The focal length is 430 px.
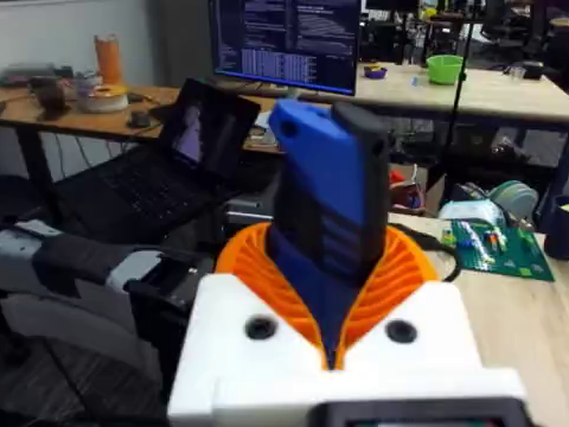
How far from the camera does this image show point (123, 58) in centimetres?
319.9

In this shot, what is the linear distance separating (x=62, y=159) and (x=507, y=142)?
2783 mm

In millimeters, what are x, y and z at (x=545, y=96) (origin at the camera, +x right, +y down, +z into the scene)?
(1461, -655, 2314)

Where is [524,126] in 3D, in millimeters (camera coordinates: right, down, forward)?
(1184, -431, 2052)

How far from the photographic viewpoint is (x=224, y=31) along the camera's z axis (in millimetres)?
1657

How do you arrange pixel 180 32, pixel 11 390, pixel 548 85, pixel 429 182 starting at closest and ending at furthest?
pixel 429 182 < pixel 11 390 < pixel 548 85 < pixel 180 32

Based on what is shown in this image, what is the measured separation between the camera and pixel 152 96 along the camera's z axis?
6.640 ft

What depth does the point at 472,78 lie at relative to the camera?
265.0cm

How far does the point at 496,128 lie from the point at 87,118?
7.122 ft

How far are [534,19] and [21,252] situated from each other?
260.54 inches

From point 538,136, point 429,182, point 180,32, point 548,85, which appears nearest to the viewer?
point 429,182

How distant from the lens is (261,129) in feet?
5.431

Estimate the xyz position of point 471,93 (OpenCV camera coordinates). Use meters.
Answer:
(1.046, -0.675, 2.349)

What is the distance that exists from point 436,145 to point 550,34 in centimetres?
397.1

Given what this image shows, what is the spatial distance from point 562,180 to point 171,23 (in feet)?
9.373

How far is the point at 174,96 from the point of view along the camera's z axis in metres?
2.026

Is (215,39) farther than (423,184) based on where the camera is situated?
Yes

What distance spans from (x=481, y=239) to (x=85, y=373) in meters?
1.457

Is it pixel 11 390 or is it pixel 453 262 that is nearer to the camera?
pixel 453 262

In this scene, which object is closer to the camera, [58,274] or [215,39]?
[58,274]

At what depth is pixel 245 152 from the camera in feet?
4.941

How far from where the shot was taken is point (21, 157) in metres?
2.511

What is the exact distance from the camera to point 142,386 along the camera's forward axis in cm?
156.3
